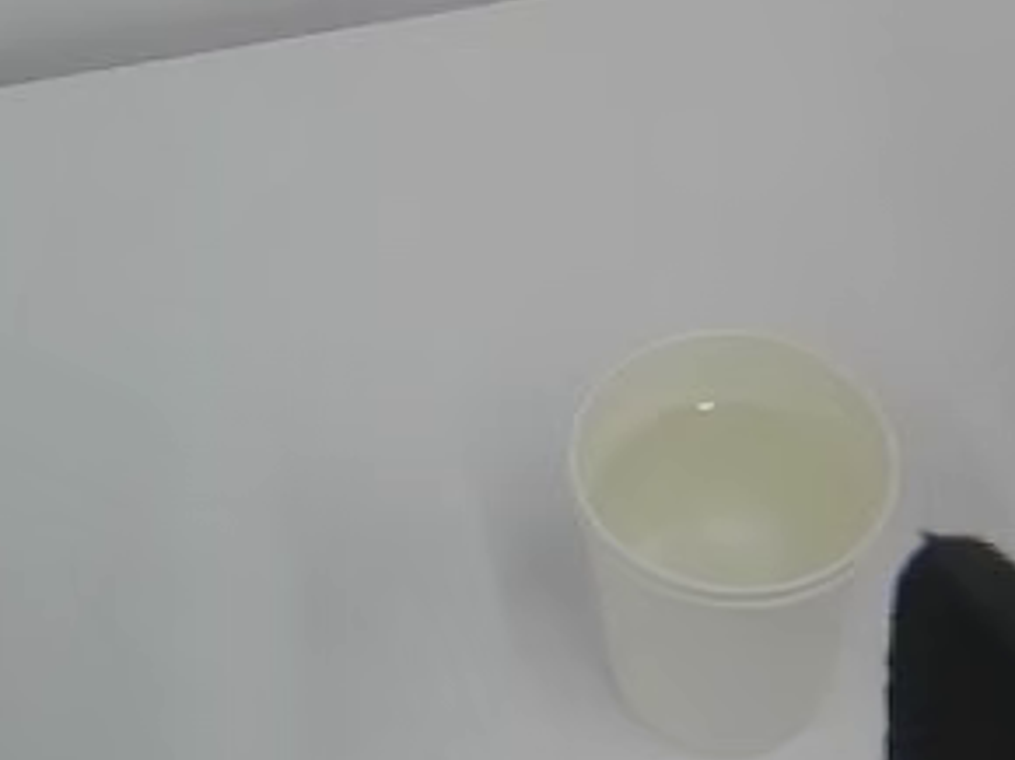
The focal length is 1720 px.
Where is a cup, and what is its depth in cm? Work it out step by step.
Location: (733, 457)
Edges: (641, 719), (778, 341)
Size in the image = √((778 − 641)² + (719 − 341)²) = 402 px
True size ≈ 10.0 cm
Depth = focal length × true size ÷ size in the image = 1720 × 10.0 ÷ 402 = 42.8 cm
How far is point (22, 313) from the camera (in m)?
0.552
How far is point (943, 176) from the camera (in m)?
0.561
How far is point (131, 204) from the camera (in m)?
0.585
